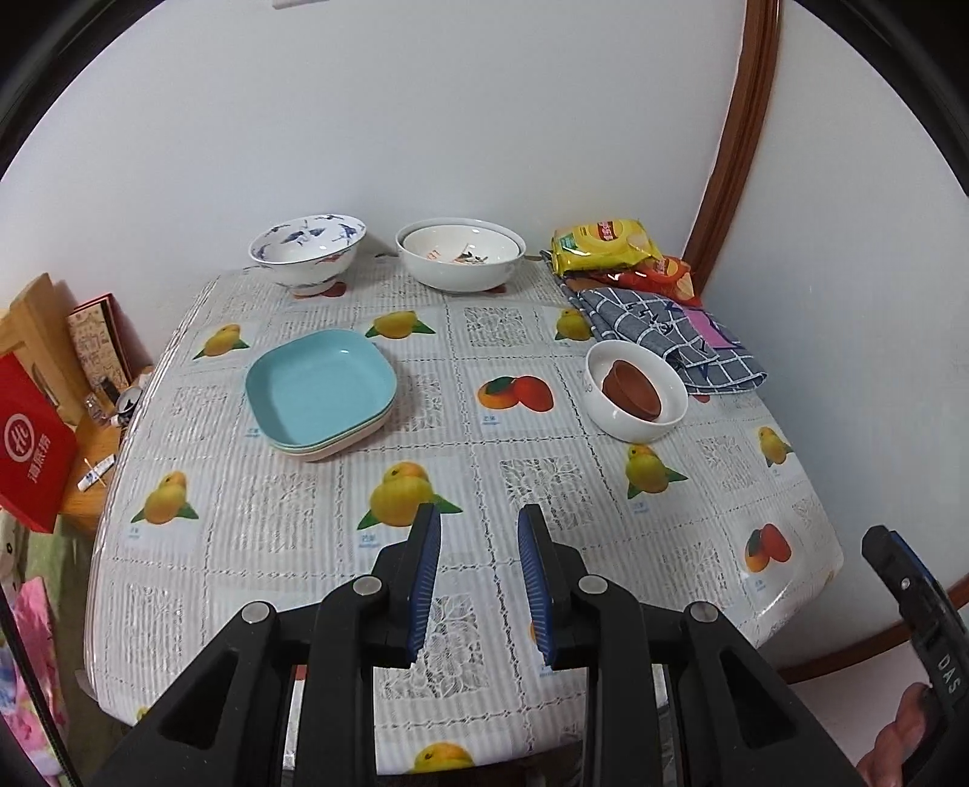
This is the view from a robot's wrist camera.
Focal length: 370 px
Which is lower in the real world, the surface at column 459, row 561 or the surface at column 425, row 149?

The surface at column 459, row 561.

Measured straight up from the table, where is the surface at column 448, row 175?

14.0 centimetres.

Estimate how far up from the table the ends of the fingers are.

16.5 centimetres.

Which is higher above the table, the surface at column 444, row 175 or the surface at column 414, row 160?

The surface at column 414, row 160.

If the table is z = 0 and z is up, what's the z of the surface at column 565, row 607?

20.9 centimetres.

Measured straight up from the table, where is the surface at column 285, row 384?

1.6 centimetres.

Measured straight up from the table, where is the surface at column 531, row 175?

15.3 centimetres.

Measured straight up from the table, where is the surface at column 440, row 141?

20.1 centimetres.

